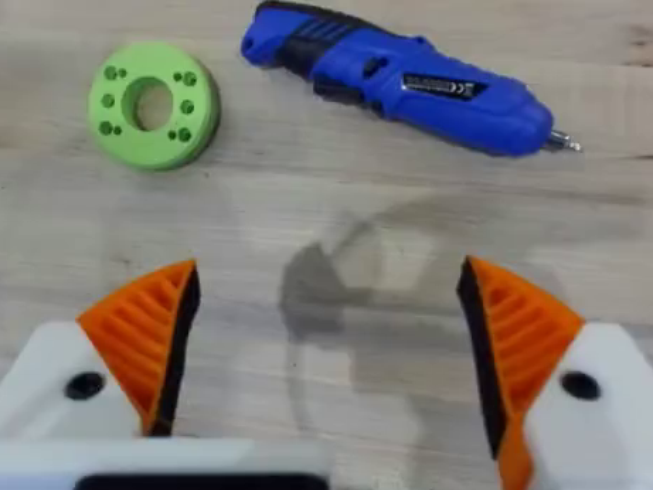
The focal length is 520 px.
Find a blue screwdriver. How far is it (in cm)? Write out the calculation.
Position in the image: (411, 78)
Edges: (402, 120), (429, 43)
Size in pixels = sqrt((429 - 402)**2 + (120 - 43)**2) = 82 px
Real size ~ 5.1 cm
Depth = focal length * real size / size in pixels = 520 * 5.1 / 82 = 32.3 cm
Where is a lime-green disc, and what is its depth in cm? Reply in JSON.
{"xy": [155, 105], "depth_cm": 37.7}
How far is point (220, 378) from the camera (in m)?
0.380
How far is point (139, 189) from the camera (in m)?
0.383
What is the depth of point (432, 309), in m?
0.361
